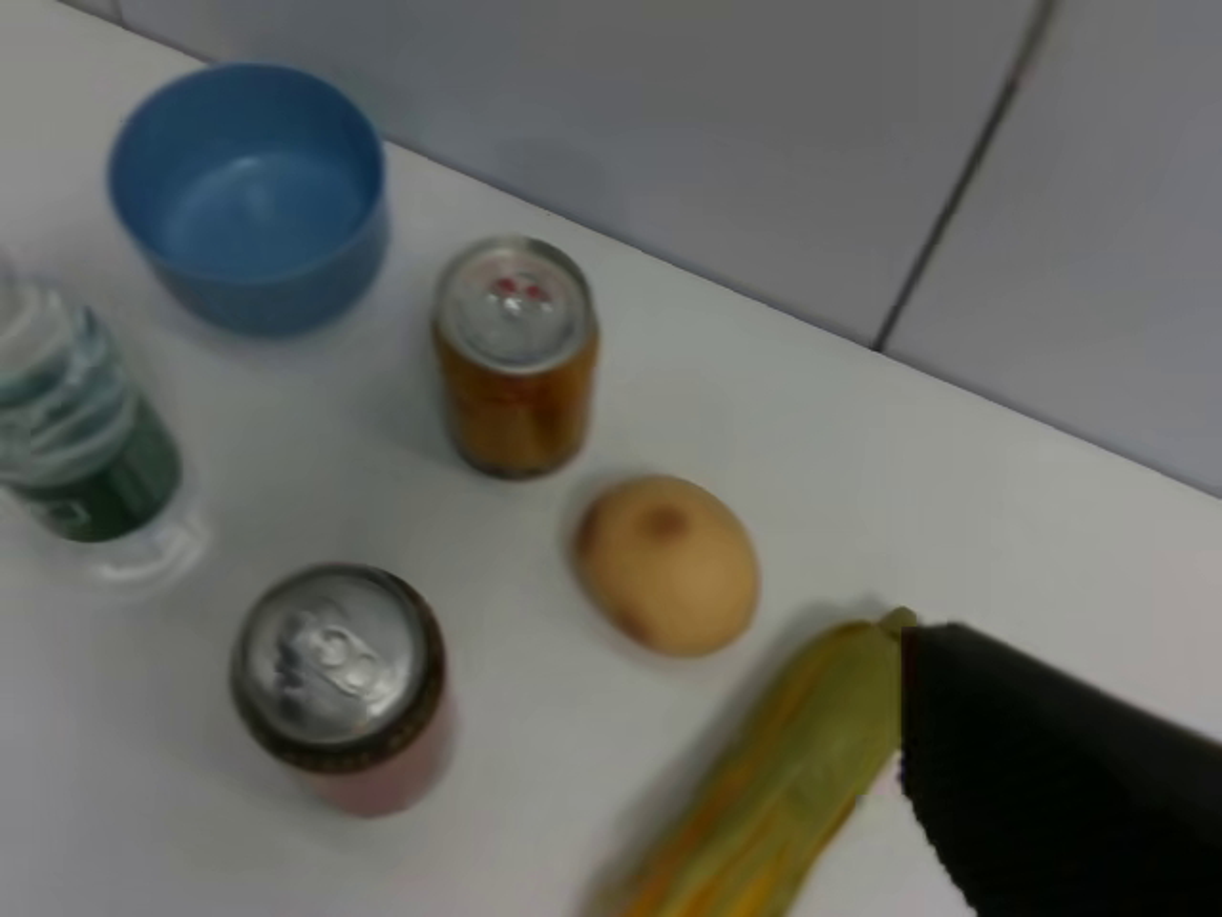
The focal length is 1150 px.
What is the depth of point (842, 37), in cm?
38.1
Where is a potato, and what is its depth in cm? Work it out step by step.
Position in the image: (663, 558)
Opposite edges: (600, 495), (738, 633)
Size in the image = √((738 - 600)² + (633 - 495)²) = 195 px
True size ≈ 7.2 cm
Distance = focal length × true size / size in the image = 1150 × 7.2 / 195 = 42.5 cm
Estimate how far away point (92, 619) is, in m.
0.446
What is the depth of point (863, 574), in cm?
44.9
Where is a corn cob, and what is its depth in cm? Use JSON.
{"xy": [816, 740], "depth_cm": 37.0}
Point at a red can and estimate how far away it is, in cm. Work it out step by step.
Position in the image: (337, 673)
Opposite edges: (286, 762), (423, 600)
Size in the image = √((423 - 286)² + (762 - 600)²) = 212 px
True size ≈ 5.8 cm
Distance = focal length × true size / size in the image = 1150 × 5.8 / 212 = 31.5 cm
